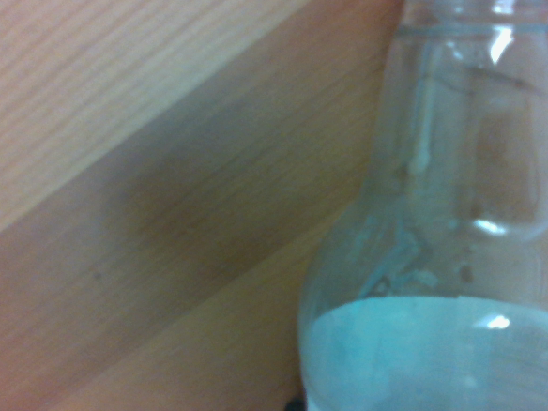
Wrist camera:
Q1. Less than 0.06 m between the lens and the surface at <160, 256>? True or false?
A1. False.

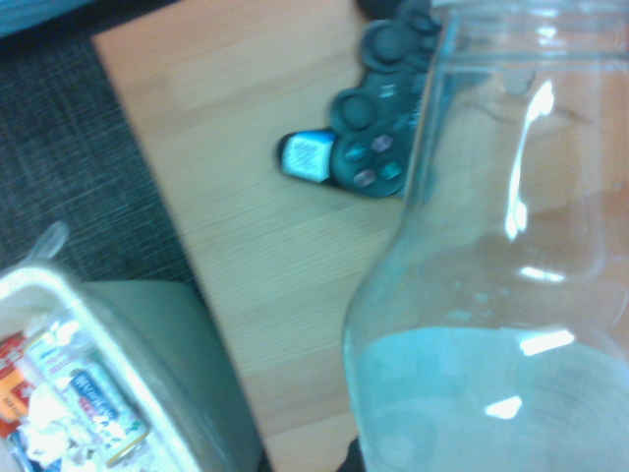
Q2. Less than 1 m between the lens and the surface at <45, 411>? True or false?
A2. True.

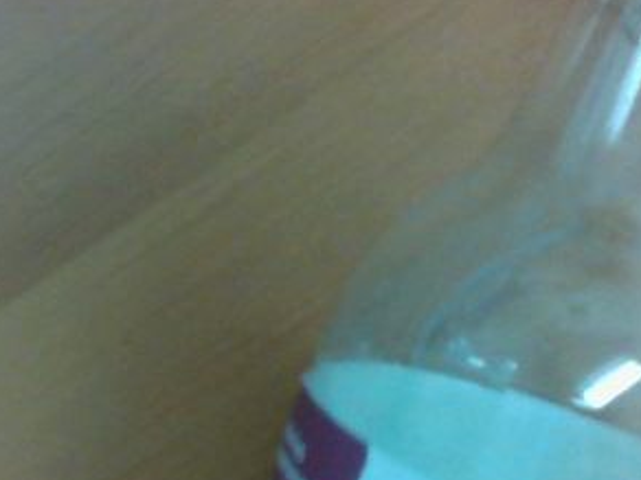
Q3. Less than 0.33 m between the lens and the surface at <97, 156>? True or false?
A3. True.

